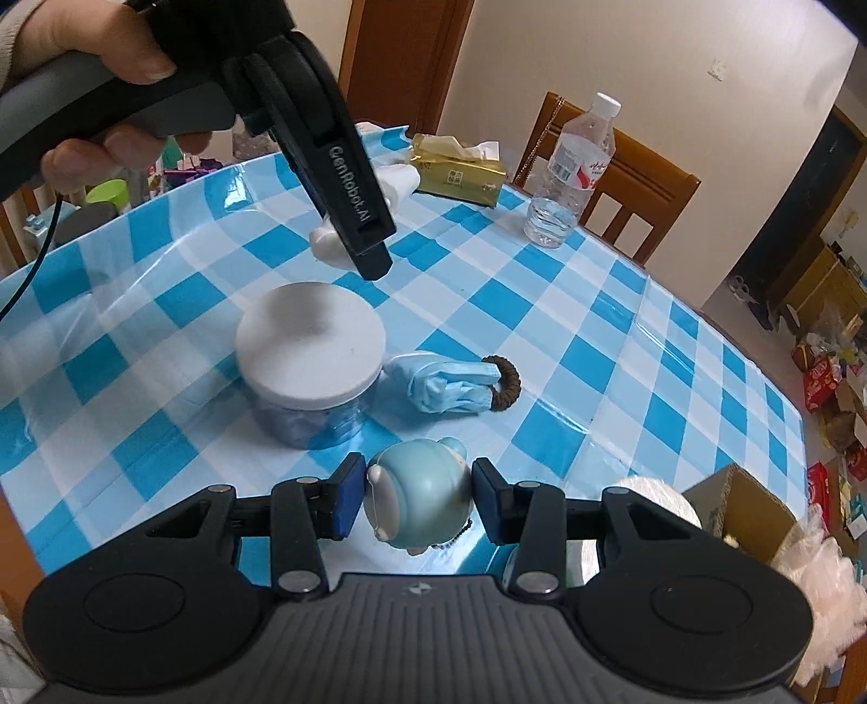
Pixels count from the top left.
Need to know the nearer one: the blue plush toy or the blue face mask.
blue plush toy

Could you tell me the width of the white lid at pixel column 308, row 343 in inches?
3.8

Width of the blue face mask please. In inches, please.
1.6

